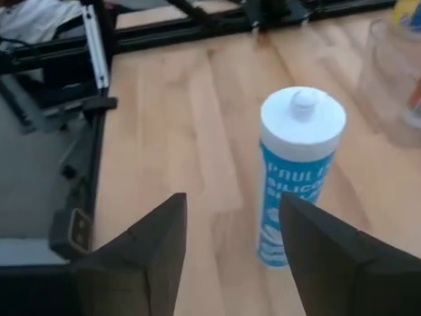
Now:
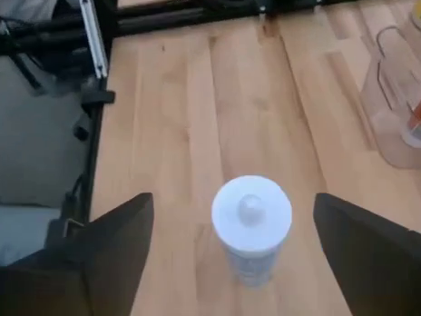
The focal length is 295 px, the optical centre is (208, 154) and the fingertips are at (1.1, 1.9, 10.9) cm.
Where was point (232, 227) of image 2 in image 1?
[284, 123]
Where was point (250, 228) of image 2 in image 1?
[304, 123]
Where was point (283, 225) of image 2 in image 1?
[336, 125]
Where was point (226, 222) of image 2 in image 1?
[277, 121]
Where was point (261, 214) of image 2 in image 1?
[312, 111]
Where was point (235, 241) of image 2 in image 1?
[289, 135]
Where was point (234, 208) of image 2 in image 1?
[285, 106]
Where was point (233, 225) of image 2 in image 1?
[285, 122]
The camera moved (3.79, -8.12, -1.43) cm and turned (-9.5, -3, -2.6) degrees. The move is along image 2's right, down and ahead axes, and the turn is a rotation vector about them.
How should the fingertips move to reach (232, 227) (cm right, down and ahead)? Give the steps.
Match in image 1: (284, 123)
Lens distortion: small
With the camera's turn undone = (284, 123) rotated by (9.5, 3, 2.6) degrees = (306, 75)
Disparity in y = 75 - 227 = -152 px
Pixels from centre = 75 - 154 = -79 px
Depth = (focal length * move down - pixels from centre * move ahead) / disparity = (295 * (-8.12) - (-79) * (-1.43)) / (-152) = (-2395.4 - 112.97) / (-152) = -2508.37 / (-152) = 16.5 cm
Right of the camera = (x - centre x) * depth / focal length = (232 - 208) * 16.5 / 295 = 1.3 cm
Down from the camera = (y - centre y) * depth / focal length = (227 - 154) * 16.5 / 295 = 4.1 cm
Offset = (right, down, depth) - fingertips = (1.3, 4.1, 16.5) - (1.1, 1.9, 10.9) = (0.2, 2.2, 5.6) cm
Would closing now pinch that exact spot? no
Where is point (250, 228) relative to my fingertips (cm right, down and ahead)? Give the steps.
Match in image 1: (304, 123)
Lens distortion: small
With the camera's turn undone = (304, 123) rotated by (9.5, 3, 2.6) degrees = (327, 76)
Disparity in y = 76 - 228 = -152 px
Pixels from centre = 76 - 154 = -78 px
Depth = (focal length * move down - pixels from centre * move ahead) / disparity = (295 * (-8.12) - (-78) * (-1.43)) / (-152) = (-2395.4 - 111.54) / (-152) = -2506.94 / (-152) = 16.5 cm
Right of the camera = (x - centre x) * depth / focal length = (250 - 208) * 16.5 / 295 = 2.3 cm
Down from the camera = (y - centre y) * depth / focal length = (228 - 154) * 16.5 / 295 = 4.1 cm
Offset = (right, down, depth) - fingertips = (2.3, 4.1, 16.5) - (1.1, 1.9, 10.9) = (1.2, 2.2, 5.6) cm
Would closing now pinch that exact spot? no
